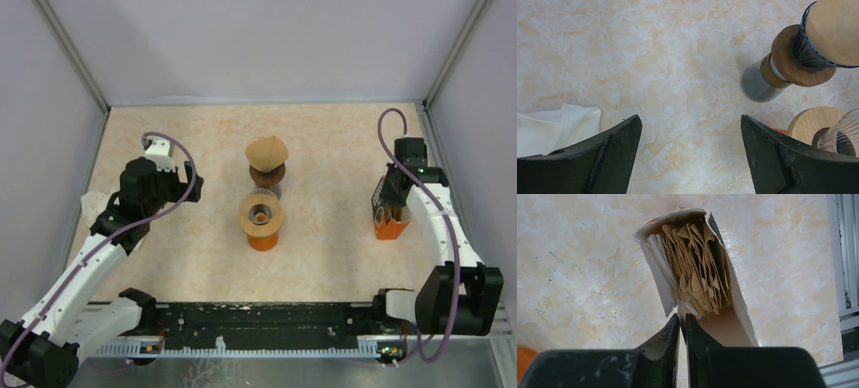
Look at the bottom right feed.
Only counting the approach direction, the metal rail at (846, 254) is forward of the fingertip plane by 0.14 metres.
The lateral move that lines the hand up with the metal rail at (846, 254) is 0.25 metres right.
